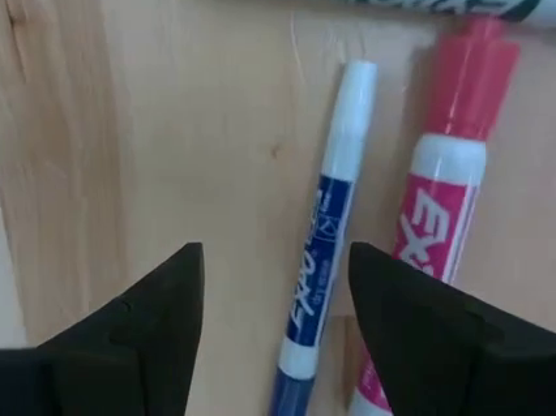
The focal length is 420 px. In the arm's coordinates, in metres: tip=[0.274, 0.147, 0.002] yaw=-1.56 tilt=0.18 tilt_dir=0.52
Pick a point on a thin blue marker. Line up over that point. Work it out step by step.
Thin blue marker: pixel (320, 301)
Where the gripper would land: (277, 239)
Error right in the picture ≈ 0.012 m
Error up in the picture ≈ -0.015 m
Picture right, in the arm's axes = (cos(yaw), sin(yaw)) = (cos(-1.56), sin(-1.56)) = (0.011, -1.000)
Picture up, in the arm's axes = (-sin(yaw), cos(yaw)) = (1.000, 0.011)
Move = error right × picture right + error up × picture up = 0.012 × (0.011, -1.000) + (-0.015) × (1.000, 0.011) = (-0.015, -0.012) m
New position = tip + move = (0.274, 0.147) + (-0.015, -0.012) = (0.259, 0.135) m
Distance to move = √((-0.015)² + (-0.012)²) = 0.019 m
Lined up already (within 0.02 m)? 0.019 < 0.02, so yes
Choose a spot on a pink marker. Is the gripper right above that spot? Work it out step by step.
Pink marker: pixel (431, 240)
Where the gripper would land: (277, 239)
Error right in the picture ≈ 0.038 m
Error up in the picture ≈ 0.005 m
Picture right, in the arm's axes = (cos(yaw), sin(yaw)) = (cos(-1.56), sin(-1.56)) = (0.011, -1.000)
Picture up, in the arm's axes = (-sin(yaw), cos(yaw)) = (1.000, 0.011)
Move = error right × picture right + error up × picture up = 0.038 × (0.011, -1.000) + 0.005 × (1.000, 0.011) = (0.005, -0.038) m
New position = tip + move = (0.274, 0.147) + (0.005, -0.038) = (0.279, 0.109) m
Distance to move = √(0.005² + (-0.038)²) = 0.038 m
Lined up (within 0.02 m)? 0.038 ≥ 0.02, so no
